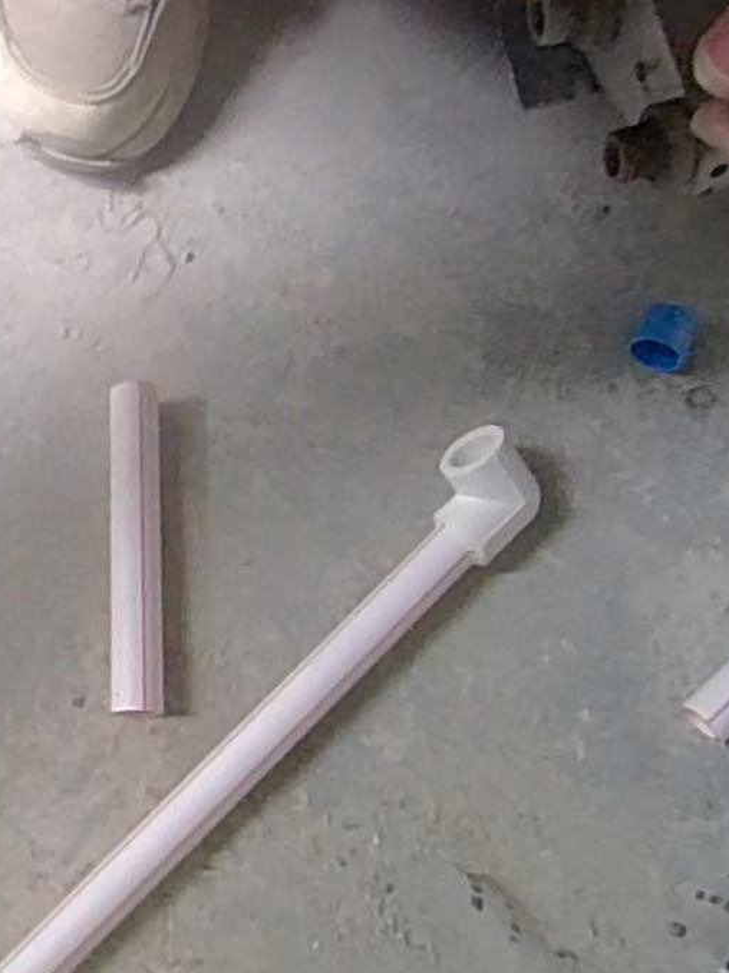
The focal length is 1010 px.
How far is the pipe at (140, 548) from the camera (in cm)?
41.8
